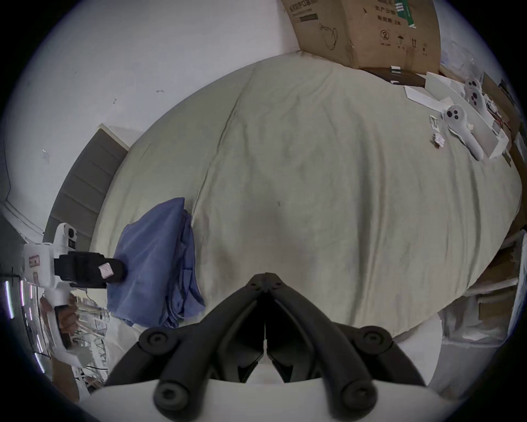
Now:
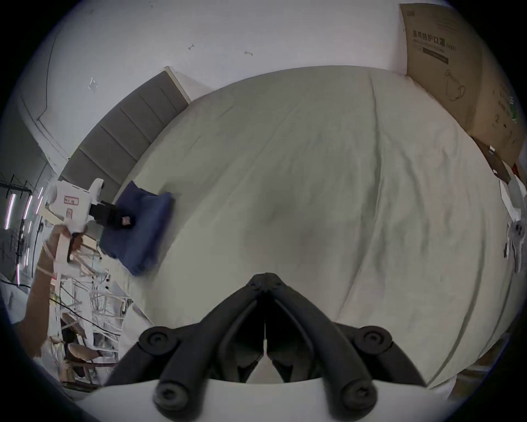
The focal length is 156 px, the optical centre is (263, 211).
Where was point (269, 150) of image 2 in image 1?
[161, 171]
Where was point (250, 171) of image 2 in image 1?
[151, 189]
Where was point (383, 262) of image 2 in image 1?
[210, 211]
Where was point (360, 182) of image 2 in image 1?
[202, 164]
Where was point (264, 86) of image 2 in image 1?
[173, 117]
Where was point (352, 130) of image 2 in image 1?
[210, 128]
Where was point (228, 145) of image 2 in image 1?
[144, 177]
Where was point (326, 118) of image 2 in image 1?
[197, 128]
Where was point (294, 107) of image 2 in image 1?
[182, 129]
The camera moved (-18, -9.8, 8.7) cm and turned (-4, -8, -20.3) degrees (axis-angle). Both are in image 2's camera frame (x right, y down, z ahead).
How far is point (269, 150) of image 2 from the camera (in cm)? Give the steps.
Same point in image 1: (161, 171)
Lens distortion: too large to triangulate
Estimated depth: about 29.3 cm
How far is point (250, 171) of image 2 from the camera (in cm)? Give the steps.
Same point in image 1: (151, 189)
Lens distortion: too large to triangulate
Estimated depth: about 28.0 cm
